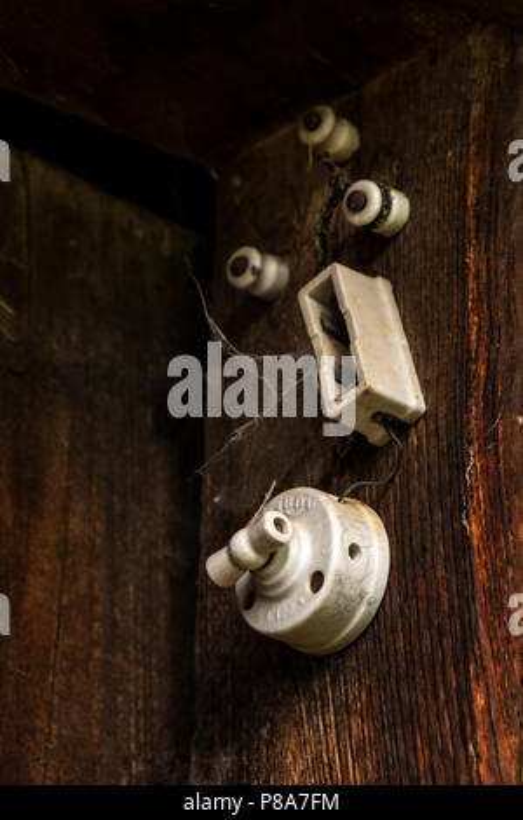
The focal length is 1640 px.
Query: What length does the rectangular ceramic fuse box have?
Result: 72mm
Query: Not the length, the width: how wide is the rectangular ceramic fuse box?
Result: 35mm
